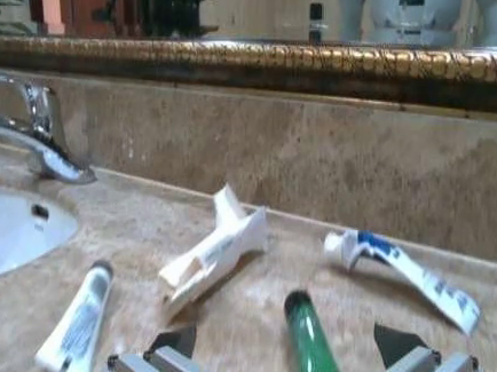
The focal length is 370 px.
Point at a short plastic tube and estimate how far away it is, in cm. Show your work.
Location: (309, 345)
Endpoints: (294, 342), (324, 331)
Size in pixels = √((324 − 294)² + (342 − 331)²) = 32 px
True size ≈ 2.3 cm
Depth = focal length × true size ÷ size in pixels = 370 × 2.3 ÷ 32 = 26.6 cm
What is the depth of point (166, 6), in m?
1.57
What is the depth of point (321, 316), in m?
0.33
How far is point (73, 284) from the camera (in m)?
0.35
